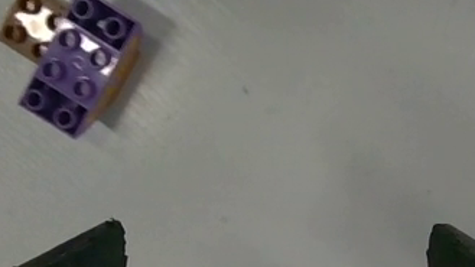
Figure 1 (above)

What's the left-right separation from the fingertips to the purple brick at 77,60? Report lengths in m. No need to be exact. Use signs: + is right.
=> -0.09
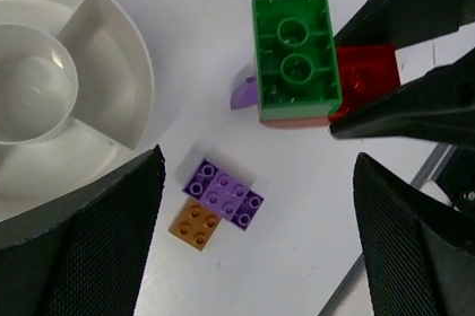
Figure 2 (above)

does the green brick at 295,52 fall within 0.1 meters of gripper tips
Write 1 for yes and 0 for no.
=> 1
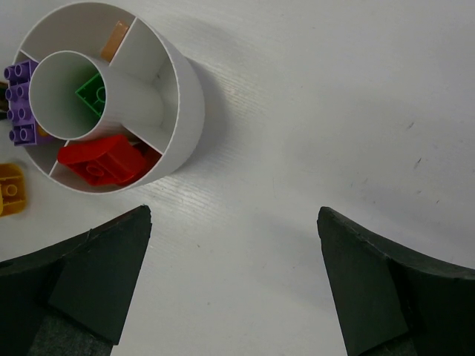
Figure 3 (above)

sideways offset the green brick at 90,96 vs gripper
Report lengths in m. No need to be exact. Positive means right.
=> -0.12
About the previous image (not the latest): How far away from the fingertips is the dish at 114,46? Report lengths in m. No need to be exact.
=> 0.22
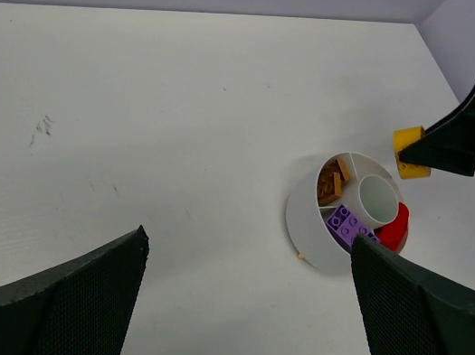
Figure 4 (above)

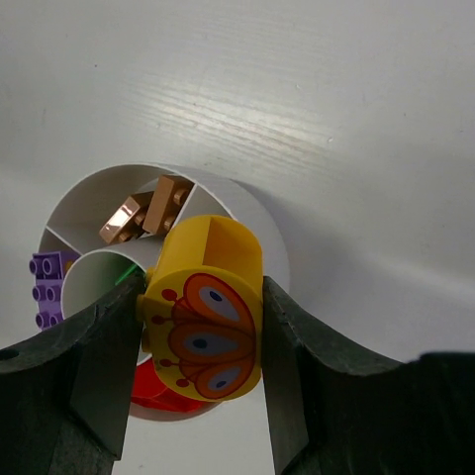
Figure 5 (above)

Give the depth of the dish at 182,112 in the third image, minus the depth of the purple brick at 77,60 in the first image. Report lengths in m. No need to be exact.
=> -0.04
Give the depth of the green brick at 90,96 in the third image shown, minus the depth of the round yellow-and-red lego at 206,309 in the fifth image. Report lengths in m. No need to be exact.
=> 0.11
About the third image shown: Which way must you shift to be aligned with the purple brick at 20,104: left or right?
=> left
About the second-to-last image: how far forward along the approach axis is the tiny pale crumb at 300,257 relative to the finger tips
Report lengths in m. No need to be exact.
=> 0.16
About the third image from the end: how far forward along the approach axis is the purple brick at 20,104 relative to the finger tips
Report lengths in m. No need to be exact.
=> 0.10
